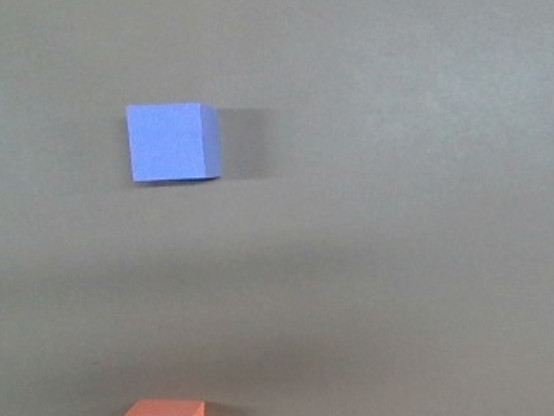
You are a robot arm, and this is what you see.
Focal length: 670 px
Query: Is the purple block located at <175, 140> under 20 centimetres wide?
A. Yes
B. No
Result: A
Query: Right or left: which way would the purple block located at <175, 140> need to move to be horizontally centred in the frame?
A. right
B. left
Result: A
